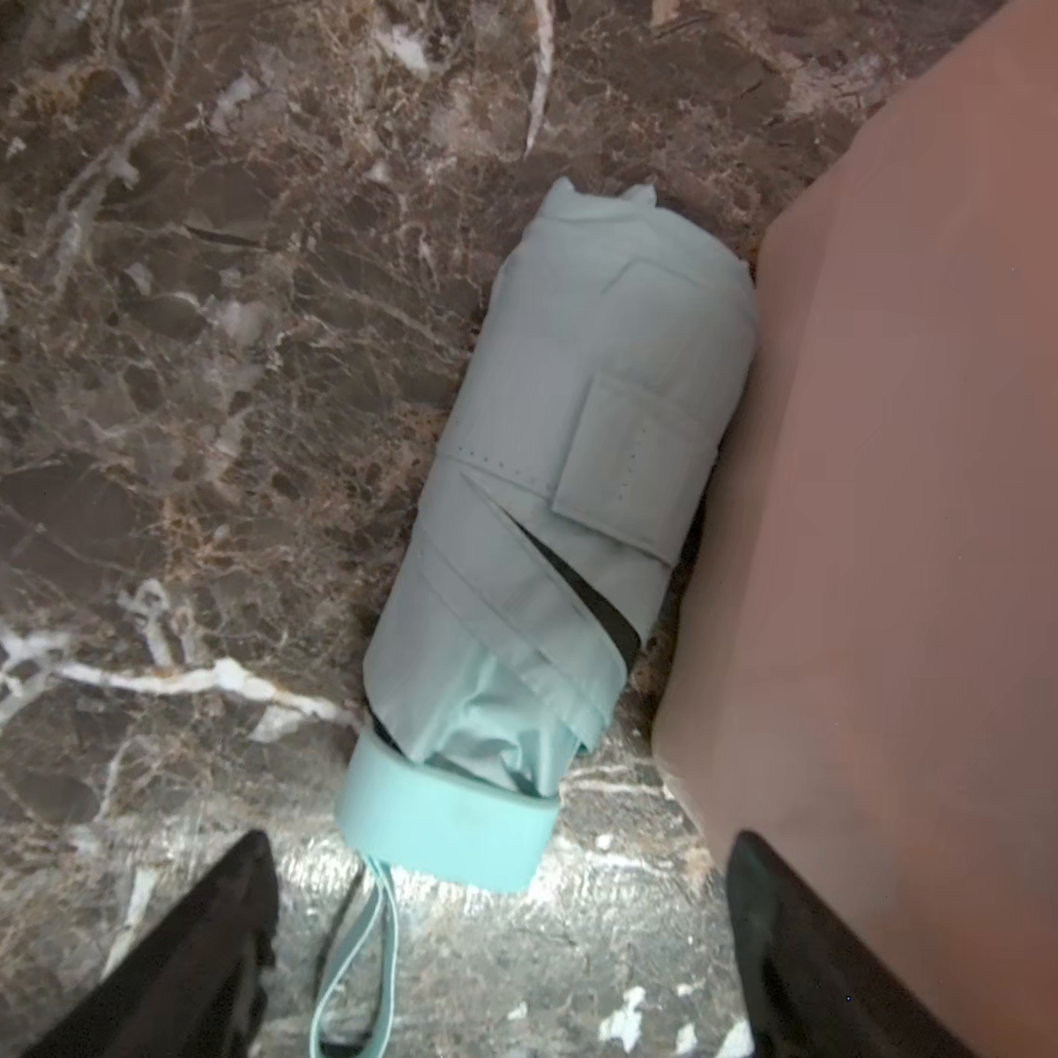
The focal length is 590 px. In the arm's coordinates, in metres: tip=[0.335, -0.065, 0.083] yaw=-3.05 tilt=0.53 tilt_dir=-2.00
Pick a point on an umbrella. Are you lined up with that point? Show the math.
Umbrella: at (549, 512)
Spot straight below the gripper: (445, 761)
Offset right in the picture ≈ 0.021 m
Offset up in the picture ≈ 0.053 m
Picture right, in the arm's axes = (cos(yaw), sin(yaw)) = (cos(-3.05), sin(-3.05)) = (-0.996, -0.091)
Picture up, in the arm's axes = (-sin(yaw), cos(yaw)) = (0.091, -0.996)
Move = offset right × picture right + offset up × picture up = 0.021 × (-0.996, -0.091) + 0.053 × (0.091, -0.996) = (-0.016, -0.055) m
Target = tip + move = (0.335, -0.065) + (-0.016, -0.055) = (0.319, -0.120) m
Length of the move = √((-0.016)² + (-0.055)²) = 0.057 m
Lined up (within 0.02 m)? 0.057 ≥ 0.02, so no
